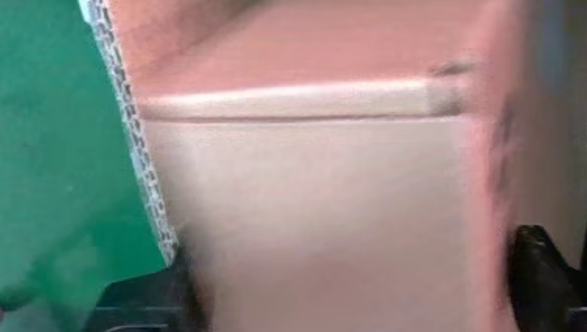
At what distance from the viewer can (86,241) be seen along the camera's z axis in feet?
4.97

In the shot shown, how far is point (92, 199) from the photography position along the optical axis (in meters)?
1.44

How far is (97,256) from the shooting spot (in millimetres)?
1528

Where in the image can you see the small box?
(348, 159)

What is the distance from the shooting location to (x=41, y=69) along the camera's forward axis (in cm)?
131.4
